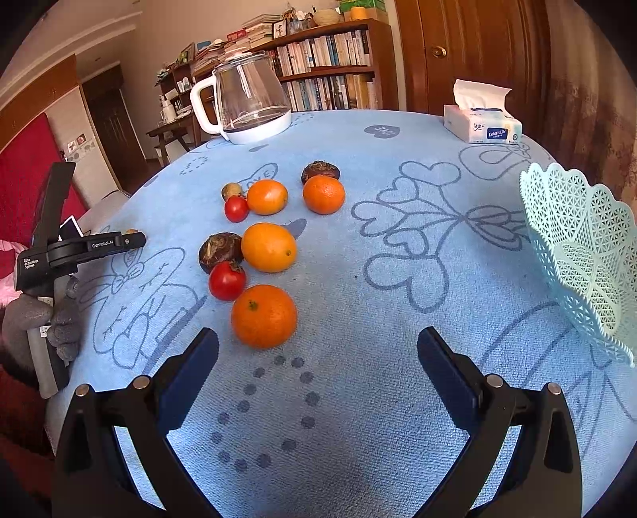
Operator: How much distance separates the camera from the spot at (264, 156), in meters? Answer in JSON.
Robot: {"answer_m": 0.354}
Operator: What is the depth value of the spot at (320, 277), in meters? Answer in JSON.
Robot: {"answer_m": 0.176}
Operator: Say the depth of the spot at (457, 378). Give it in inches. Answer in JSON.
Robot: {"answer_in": 2.7}
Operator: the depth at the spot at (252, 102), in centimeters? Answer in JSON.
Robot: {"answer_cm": 38.7}
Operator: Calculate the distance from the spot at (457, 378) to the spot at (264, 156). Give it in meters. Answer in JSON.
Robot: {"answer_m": 0.375}
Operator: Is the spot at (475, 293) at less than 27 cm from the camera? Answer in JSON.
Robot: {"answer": true}
